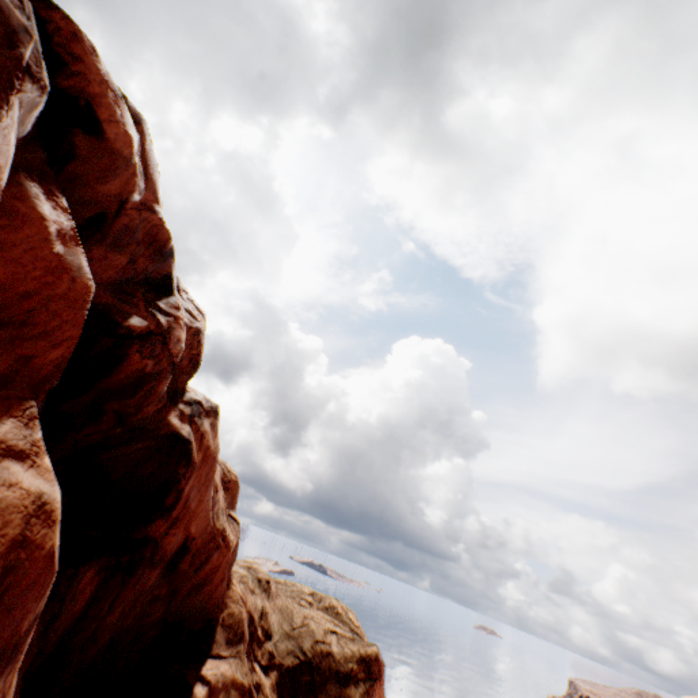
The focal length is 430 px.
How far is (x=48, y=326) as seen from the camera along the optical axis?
5181 mm

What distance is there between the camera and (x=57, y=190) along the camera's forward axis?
5.01m

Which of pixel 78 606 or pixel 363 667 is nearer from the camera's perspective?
pixel 78 606

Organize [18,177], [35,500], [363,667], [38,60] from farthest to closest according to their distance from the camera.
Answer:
[363,667] > [35,500] > [18,177] > [38,60]

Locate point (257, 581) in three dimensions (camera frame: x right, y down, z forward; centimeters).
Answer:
(-388, 949, 1814)

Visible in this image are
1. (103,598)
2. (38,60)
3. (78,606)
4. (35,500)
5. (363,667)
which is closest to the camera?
(38,60)

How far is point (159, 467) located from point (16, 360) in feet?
15.4

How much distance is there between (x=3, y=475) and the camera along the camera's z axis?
4.32 metres

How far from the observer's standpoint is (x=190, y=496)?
420 inches

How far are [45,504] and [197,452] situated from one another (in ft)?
19.0

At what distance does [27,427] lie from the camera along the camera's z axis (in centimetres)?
502

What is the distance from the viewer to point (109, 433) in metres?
8.62

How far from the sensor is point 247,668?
12.7 meters

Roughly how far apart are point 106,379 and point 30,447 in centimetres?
316

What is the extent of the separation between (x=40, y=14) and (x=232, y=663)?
14147mm

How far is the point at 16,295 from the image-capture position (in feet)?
14.9

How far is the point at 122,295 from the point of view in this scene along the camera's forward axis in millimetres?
8460

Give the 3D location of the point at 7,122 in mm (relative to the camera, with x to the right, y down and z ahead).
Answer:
(-3144, -2079, 3657)

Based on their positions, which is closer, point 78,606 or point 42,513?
point 42,513

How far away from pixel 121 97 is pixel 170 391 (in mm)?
6539

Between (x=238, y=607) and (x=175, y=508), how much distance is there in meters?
5.94

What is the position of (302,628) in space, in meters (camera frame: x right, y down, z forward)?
(-1.89, 10.54, 17.01)

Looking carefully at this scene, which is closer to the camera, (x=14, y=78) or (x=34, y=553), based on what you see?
(x=14, y=78)
